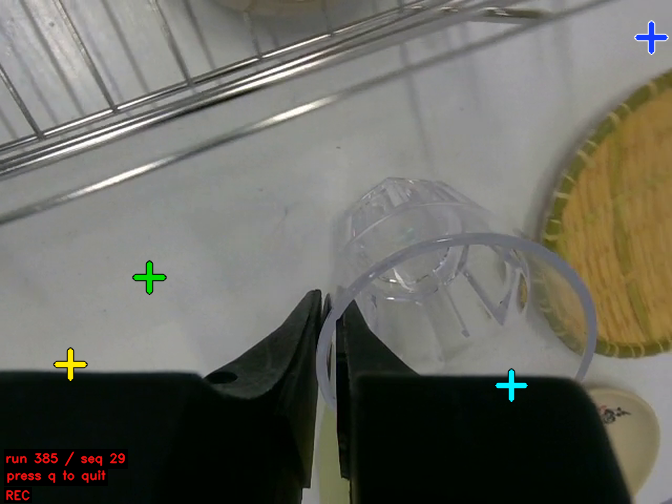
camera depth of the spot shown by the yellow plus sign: 0.21m
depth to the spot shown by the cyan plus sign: 0.03m
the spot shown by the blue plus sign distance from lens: 0.22m
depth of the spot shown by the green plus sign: 0.21m
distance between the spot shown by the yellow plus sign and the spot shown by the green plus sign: 0.06m
